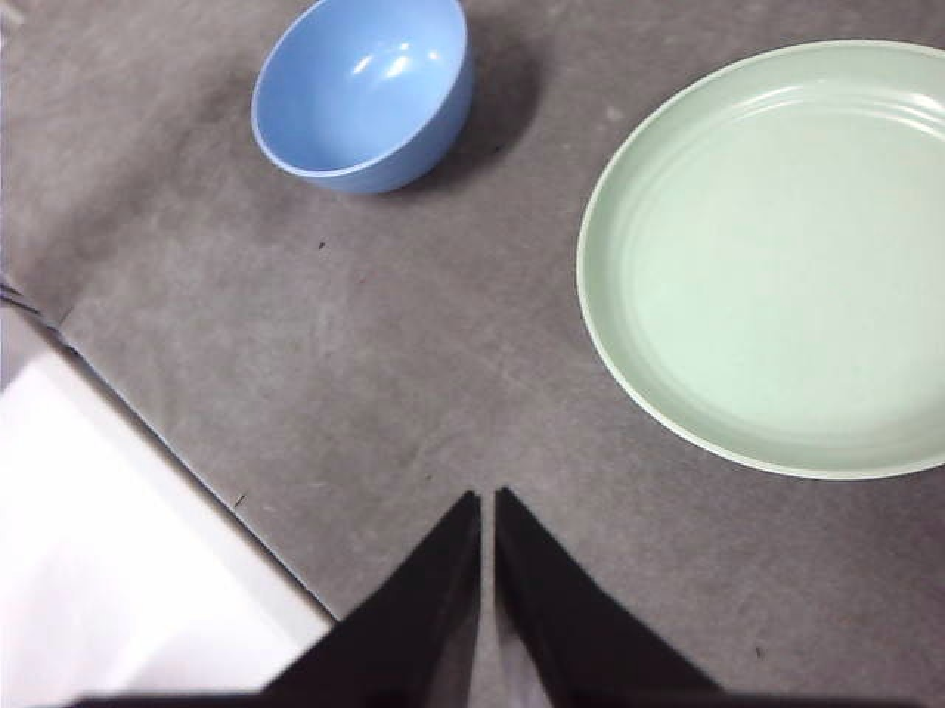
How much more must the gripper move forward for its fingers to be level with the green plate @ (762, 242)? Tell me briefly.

Around 203 millimetres to go.

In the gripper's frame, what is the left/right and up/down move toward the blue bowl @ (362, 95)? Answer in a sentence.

Move 79 millimetres left and 71 millimetres up.

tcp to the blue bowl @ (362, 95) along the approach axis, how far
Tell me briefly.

Roughly 357 millimetres.

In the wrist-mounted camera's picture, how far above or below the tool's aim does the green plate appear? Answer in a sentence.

That's 7 millimetres up, gripper frame.

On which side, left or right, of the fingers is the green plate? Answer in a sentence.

The answer is right.

